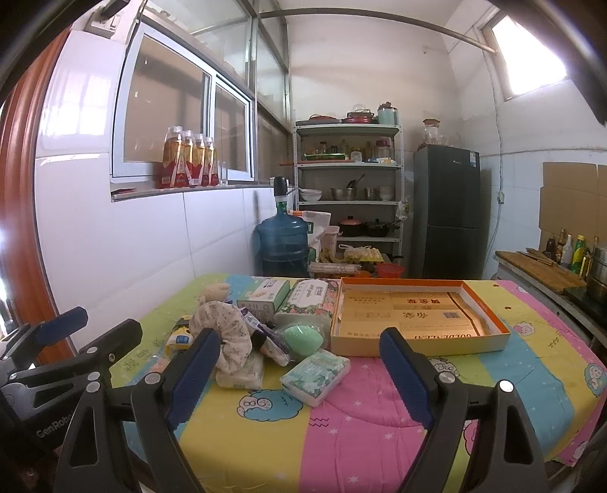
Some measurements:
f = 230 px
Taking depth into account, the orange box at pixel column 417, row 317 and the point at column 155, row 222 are 0.62 m apart.
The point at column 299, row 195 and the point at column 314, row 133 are 0.68 m apart.
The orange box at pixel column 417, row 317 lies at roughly 0.38 m from the camera.
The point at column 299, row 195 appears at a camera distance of 2.13 m.
